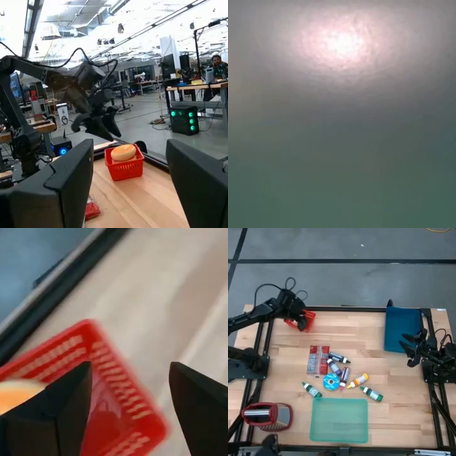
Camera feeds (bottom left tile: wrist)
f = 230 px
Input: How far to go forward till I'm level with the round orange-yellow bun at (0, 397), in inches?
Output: 1.7 inches
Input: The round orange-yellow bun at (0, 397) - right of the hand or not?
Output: no
